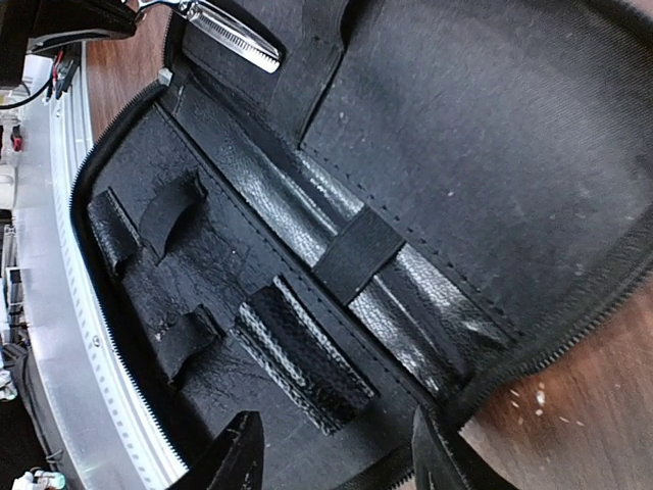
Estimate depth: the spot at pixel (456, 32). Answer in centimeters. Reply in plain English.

Somewhere near 8.4 centimeters.

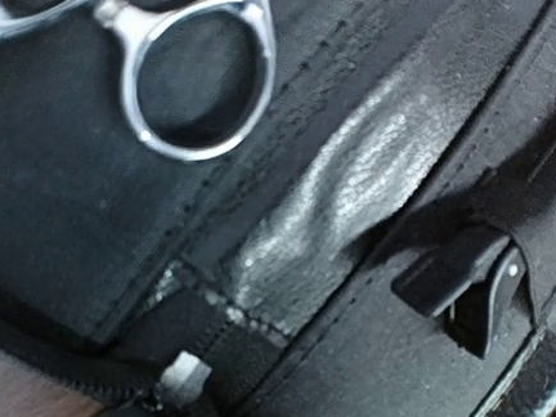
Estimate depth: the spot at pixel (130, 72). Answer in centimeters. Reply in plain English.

Somewhere near 6.8 centimeters.

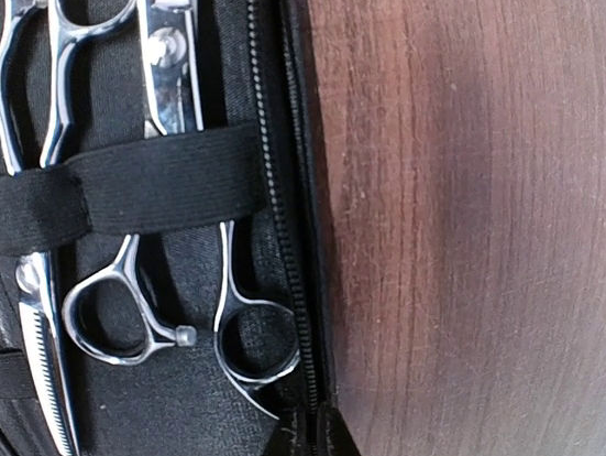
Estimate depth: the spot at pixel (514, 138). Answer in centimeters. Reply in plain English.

Somewhere near 9.1 centimeters.

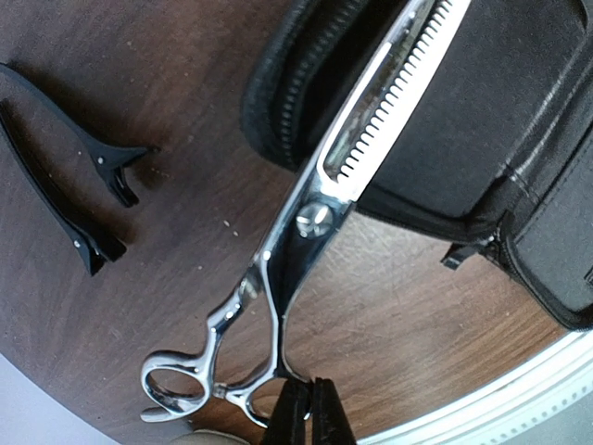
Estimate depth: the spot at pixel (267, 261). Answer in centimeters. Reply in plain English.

Somewhere near 7.0 centimeters.

